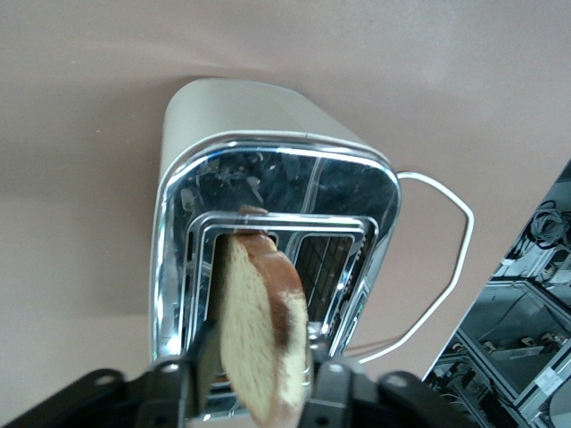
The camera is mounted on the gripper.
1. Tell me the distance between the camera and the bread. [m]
0.153
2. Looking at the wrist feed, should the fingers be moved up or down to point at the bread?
up
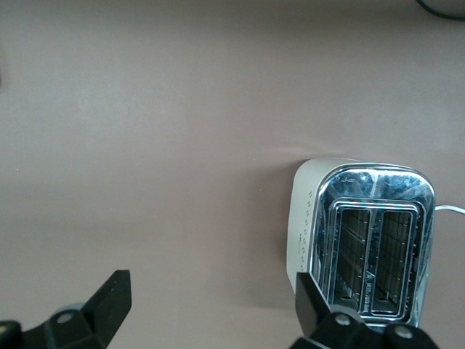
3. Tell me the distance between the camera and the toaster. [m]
0.367
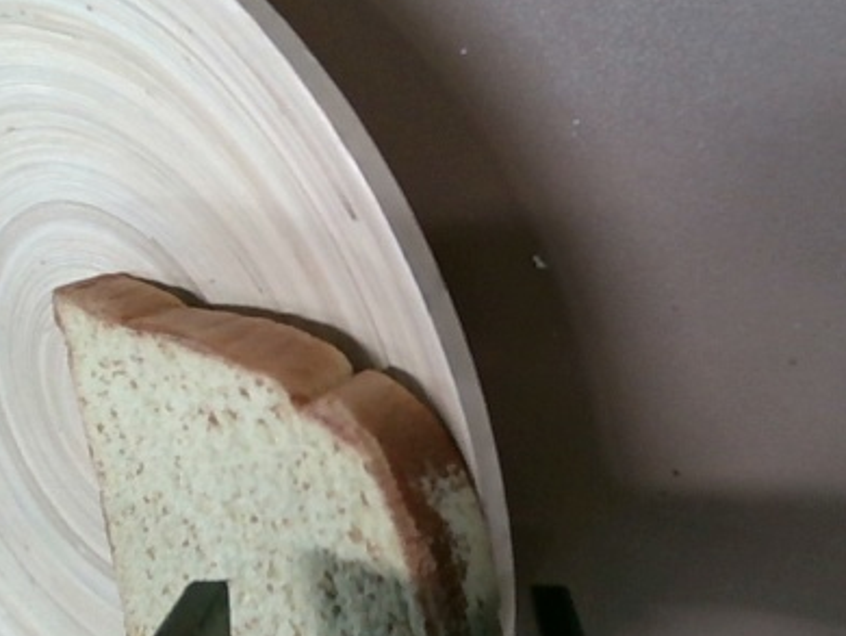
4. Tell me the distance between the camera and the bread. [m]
0.170
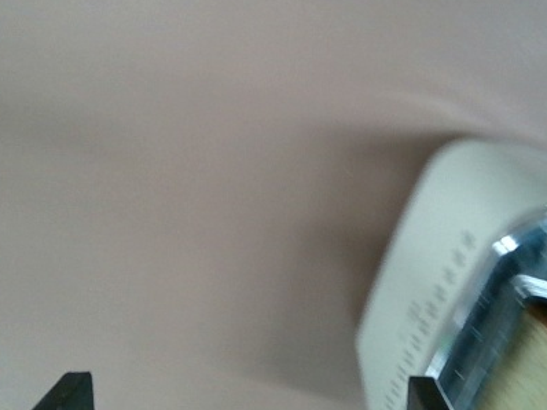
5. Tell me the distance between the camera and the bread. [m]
0.299
